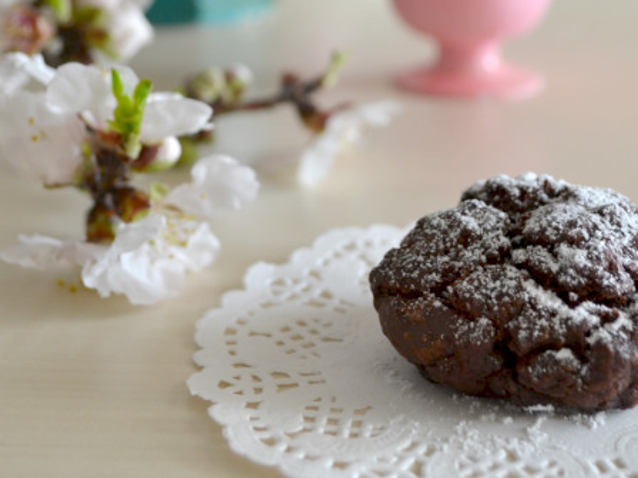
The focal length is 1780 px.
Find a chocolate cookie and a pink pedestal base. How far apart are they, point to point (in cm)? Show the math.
Chocolate cookie: at (540, 296), depth ≈ 41.4 cm
Pink pedestal base: at (472, 34), depth ≈ 63.6 cm
Offset across the image ≈ 6.7 cm
Depth offset = 63.6 − 41.4 = 22.2 cm
Total distance = √(offset across the image² + depth offset²) = √(6.7² + 22.2²) = 23.2 cm
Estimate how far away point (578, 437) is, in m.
0.405
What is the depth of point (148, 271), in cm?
46.1
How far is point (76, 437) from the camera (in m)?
0.410
